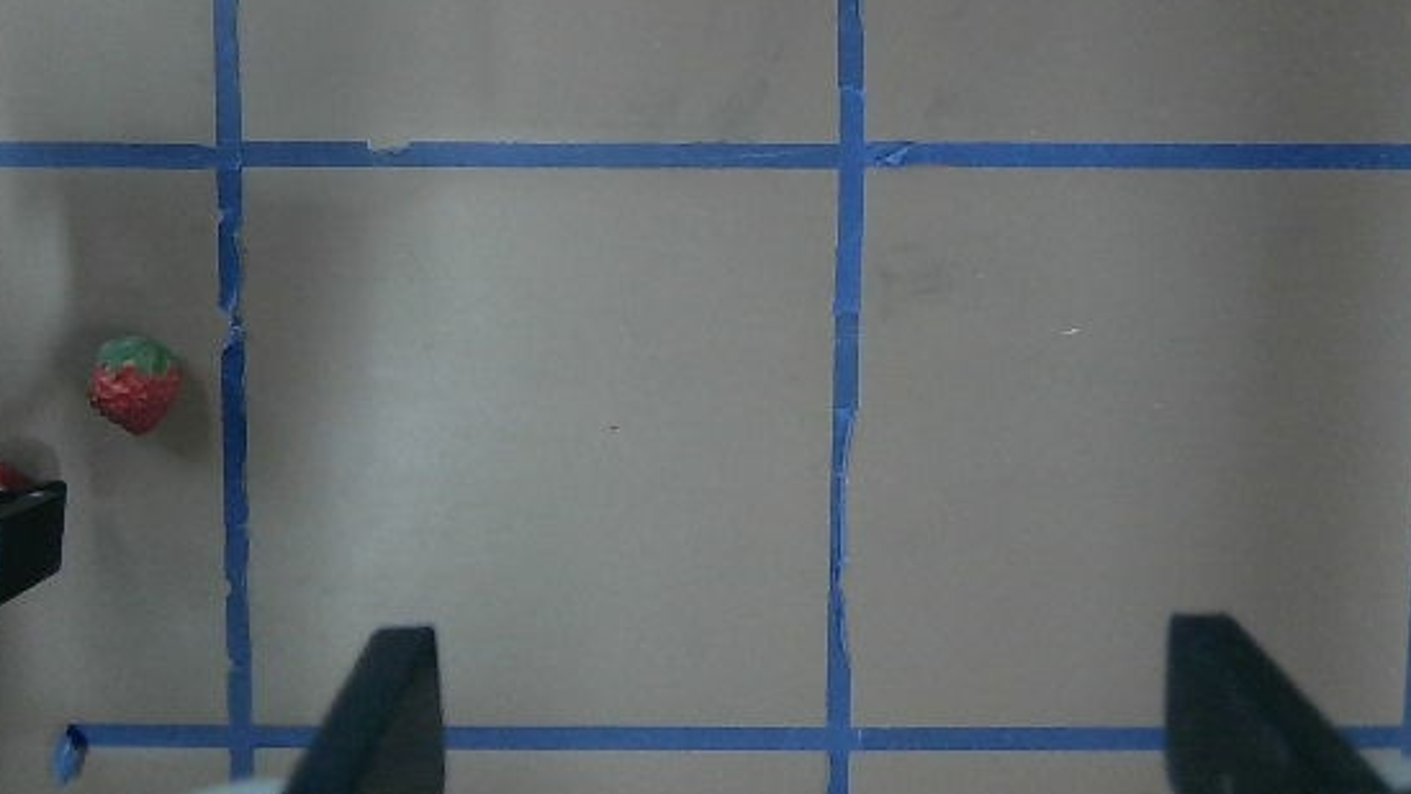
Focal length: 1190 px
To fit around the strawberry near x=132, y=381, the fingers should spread 30 millimetres.
